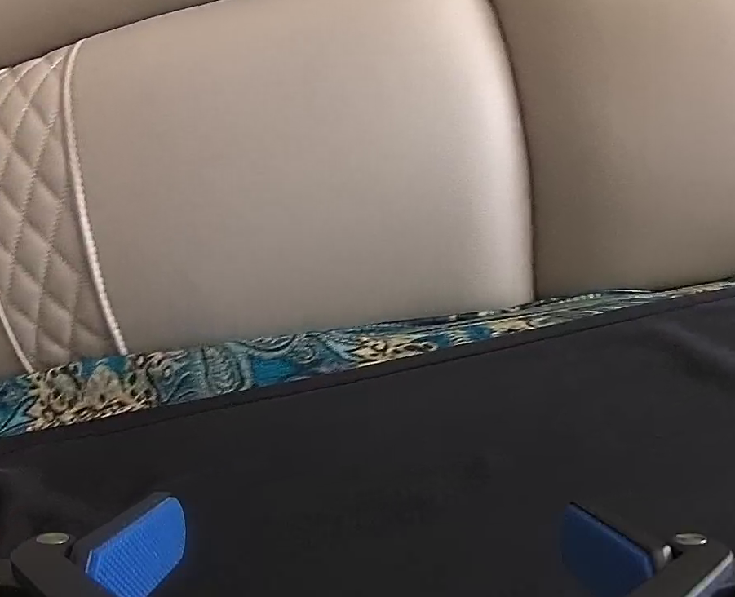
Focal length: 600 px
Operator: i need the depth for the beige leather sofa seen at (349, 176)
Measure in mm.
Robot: Approximately 370 mm.
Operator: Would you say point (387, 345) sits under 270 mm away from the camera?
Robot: no
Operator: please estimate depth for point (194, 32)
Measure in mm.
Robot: 358 mm.
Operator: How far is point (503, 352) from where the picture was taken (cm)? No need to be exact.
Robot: It's about 33 cm away.
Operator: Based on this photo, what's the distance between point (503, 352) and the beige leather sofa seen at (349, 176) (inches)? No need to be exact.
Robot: It comes to 6 in.
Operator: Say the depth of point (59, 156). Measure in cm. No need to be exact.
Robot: 35 cm.
